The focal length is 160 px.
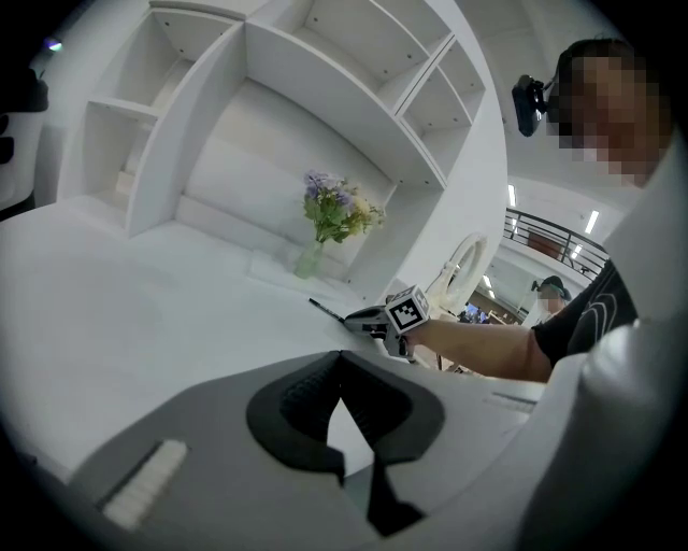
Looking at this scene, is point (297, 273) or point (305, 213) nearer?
point (305, 213)

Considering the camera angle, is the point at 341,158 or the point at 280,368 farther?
the point at 341,158

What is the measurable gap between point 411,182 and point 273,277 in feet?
1.95

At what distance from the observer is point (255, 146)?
395mm

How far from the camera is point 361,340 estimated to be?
1.260 feet

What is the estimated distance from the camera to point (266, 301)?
319mm

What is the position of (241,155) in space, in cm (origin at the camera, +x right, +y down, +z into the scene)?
(-30.9, -36.1, 39.0)

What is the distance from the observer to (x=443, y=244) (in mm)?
998

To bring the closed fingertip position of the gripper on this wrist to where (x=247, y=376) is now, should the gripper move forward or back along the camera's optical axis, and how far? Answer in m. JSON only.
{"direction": "back", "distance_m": 0.041}

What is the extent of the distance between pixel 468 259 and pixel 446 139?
1.29m

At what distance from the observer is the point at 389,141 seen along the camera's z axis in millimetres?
387

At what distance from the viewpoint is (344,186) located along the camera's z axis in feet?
1.54

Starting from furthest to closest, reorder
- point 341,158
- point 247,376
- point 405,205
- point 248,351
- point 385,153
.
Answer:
point 405,205 > point 341,158 > point 385,153 > point 248,351 > point 247,376

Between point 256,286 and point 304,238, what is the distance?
304 millimetres

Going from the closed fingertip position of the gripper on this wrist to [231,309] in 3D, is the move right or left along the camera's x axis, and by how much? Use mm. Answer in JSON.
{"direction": "left", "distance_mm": 195}

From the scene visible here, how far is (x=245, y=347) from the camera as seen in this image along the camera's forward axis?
19.9 centimetres

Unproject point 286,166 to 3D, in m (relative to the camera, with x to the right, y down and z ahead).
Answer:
(-0.179, -0.347, 0.461)

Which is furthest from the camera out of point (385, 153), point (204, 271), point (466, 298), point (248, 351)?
point (466, 298)

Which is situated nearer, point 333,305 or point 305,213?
point 305,213

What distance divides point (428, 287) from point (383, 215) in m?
0.94

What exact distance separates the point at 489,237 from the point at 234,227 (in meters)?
2.13

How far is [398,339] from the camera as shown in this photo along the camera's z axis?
12.73 inches

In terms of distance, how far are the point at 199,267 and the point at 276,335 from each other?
0.22m

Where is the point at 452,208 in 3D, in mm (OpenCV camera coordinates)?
(705, -408, 878)

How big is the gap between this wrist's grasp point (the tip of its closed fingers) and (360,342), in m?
0.29

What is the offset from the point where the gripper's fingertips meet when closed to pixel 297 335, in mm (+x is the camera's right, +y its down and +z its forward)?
(-90, 64, 174)

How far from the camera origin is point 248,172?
424 millimetres
